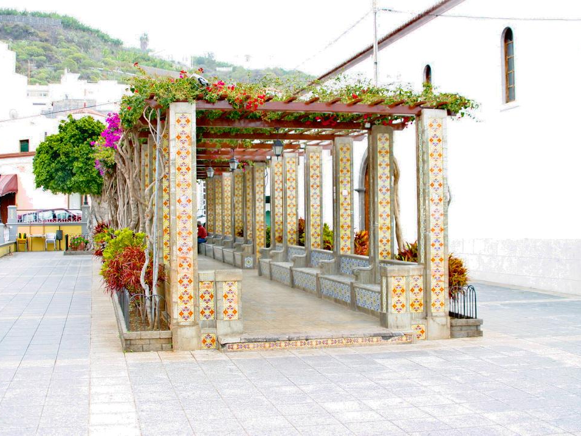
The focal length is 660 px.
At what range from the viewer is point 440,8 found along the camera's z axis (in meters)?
17.4

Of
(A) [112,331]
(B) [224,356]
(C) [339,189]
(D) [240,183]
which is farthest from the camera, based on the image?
(D) [240,183]

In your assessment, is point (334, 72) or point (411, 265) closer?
point (411, 265)

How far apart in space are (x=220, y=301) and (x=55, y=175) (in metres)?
20.0

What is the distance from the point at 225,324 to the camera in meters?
8.20

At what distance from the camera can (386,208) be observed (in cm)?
1040

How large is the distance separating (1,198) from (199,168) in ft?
77.0

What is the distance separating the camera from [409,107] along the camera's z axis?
29.1ft

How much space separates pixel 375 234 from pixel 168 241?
3213 millimetres

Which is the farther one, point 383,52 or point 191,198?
point 383,52

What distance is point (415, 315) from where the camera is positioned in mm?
8763

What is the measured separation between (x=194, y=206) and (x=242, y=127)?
1989mm

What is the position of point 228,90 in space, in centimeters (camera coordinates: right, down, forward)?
(-79, -162, 842)

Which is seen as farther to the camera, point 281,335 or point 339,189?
point 339,189

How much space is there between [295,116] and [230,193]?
503 inches

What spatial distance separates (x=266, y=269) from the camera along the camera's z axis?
1639 cm

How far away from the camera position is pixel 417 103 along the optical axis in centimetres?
875

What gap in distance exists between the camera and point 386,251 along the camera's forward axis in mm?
10482

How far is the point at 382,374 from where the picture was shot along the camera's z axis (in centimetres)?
677

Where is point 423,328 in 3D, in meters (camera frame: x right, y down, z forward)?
(1.76, 1.45, 8.72)

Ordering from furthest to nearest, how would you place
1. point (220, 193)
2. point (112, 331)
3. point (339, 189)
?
1. point (220, 193)
2. point (339, 189)
3. point (112, 331)

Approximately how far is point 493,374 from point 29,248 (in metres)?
27.2

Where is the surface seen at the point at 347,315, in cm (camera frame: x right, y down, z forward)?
(86, 148, 1007)
